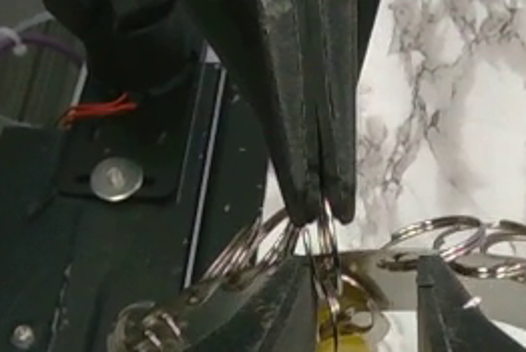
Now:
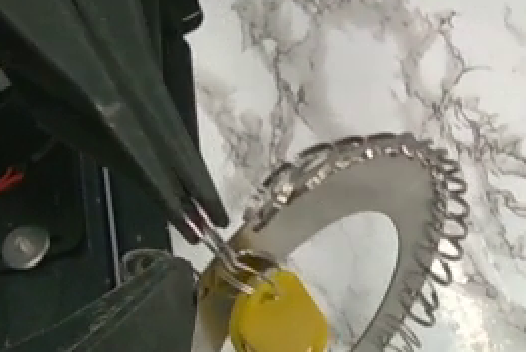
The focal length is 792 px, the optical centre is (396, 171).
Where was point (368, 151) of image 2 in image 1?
moved
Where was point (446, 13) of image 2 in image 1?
out of view
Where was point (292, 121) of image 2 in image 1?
[417, 143]
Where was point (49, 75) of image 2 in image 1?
moved
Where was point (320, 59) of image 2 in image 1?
[463, 89]
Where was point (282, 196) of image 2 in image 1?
moved
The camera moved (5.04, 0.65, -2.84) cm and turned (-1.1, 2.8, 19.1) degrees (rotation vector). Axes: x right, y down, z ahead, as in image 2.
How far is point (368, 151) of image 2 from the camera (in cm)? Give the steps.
Same point in image 1: it moved, so can't triangulate
Depth ≈ 19.9 cm
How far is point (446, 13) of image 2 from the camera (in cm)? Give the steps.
Same point in image 1: out of view, so can't triangulate
Depth ≈ 56.1 cm
